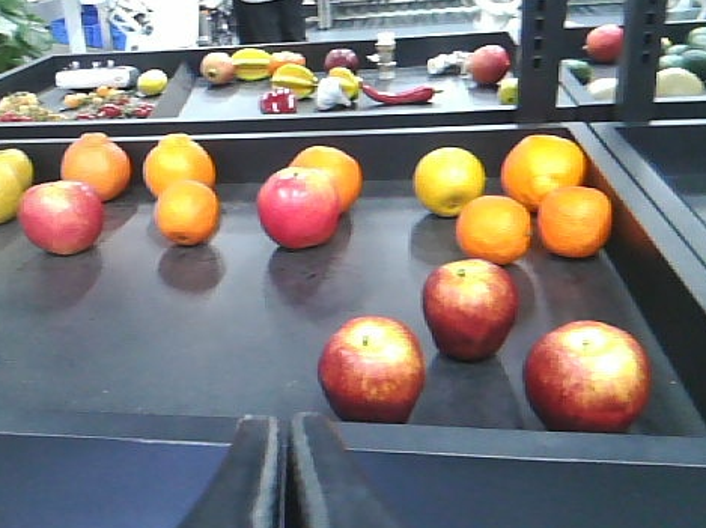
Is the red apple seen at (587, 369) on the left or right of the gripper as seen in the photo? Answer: Right.
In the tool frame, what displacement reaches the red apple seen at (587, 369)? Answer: 20.0 cm right / 14.7 cm down / 31.8 cm forward.
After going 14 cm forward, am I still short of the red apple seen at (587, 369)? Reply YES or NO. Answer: YES.
